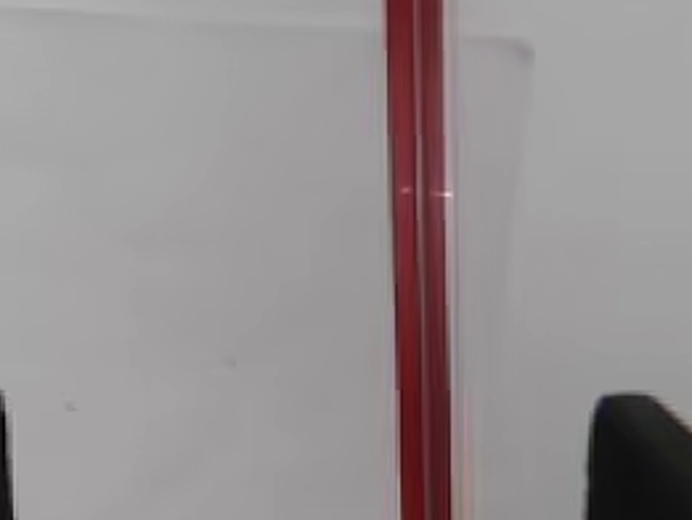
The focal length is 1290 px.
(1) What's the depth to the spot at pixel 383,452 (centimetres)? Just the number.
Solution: 26.3
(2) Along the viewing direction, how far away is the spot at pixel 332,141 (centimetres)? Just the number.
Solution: 24.0
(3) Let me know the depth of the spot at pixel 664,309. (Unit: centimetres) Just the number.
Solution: 25.2
